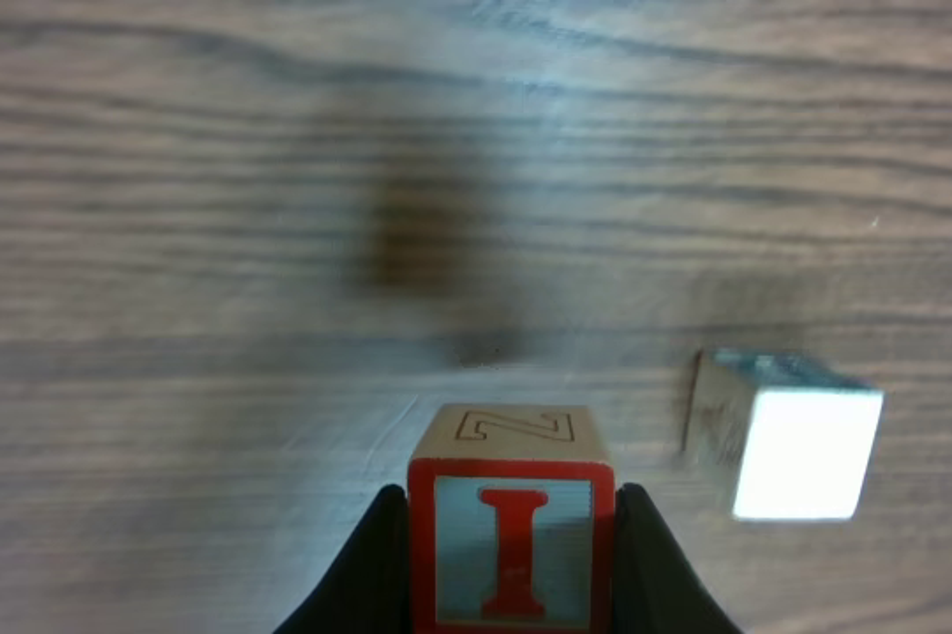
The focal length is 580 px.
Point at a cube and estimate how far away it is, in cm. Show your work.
Pixel: (510, 476)
Endpoints: (411, 519), (612, 519)
Span in pixels = 612 - 411 = 201 px
Actual span ≈ 2.8 cm
Distance = focal length * actual span / span in pixels = 580 * 2.8 / 201 = 8.1 cm
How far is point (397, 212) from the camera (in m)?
0.132
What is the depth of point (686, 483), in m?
0.158
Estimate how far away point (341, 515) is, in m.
0.149
